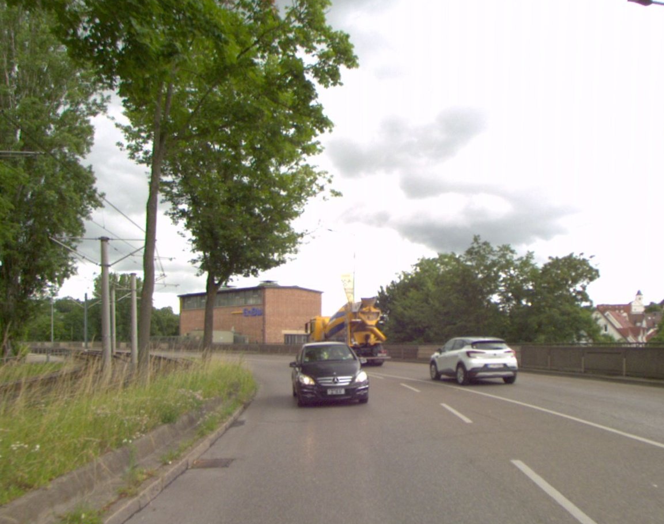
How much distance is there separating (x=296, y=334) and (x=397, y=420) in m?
65.6

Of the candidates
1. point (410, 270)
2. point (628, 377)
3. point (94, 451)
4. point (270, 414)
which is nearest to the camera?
point (94, 451)

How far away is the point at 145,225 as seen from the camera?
1150 centimetres

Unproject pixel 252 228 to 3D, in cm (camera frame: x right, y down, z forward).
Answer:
(-252, -101, 1751)

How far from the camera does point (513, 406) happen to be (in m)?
11.8

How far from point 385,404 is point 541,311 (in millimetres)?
24605

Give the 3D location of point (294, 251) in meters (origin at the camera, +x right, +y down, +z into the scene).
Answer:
(-1.28, -0.34, 19.27)

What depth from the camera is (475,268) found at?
3701 cm

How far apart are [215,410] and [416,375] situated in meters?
13.5

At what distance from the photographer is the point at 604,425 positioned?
9028mm

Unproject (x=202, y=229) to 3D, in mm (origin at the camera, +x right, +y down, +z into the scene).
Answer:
(-3869, -915, 16449)

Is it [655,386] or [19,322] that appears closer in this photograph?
[655,386]

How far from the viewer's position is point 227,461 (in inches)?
290

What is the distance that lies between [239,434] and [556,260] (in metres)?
27.7

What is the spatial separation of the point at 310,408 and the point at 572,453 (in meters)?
7.25

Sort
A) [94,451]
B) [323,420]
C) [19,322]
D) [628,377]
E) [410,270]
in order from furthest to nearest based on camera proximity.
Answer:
[410,270], [19,322], [628,377], [323,420], [94,451]

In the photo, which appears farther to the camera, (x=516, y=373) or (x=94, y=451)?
(x=516, y=373)

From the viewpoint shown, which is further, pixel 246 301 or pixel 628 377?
pixel 246 301

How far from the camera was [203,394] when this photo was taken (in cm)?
1021

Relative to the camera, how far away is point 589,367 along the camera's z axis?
1690 centimetres

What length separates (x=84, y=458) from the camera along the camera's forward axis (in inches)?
212

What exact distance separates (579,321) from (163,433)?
2739 centimetres

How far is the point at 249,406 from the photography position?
41.4 feet
